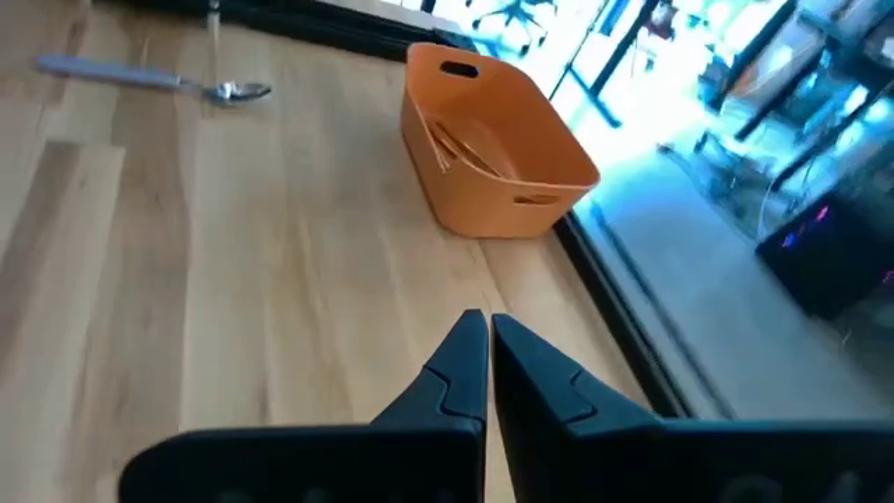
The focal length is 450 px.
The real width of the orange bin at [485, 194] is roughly 8.7 inches.
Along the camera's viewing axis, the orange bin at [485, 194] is 13.9 inches out.
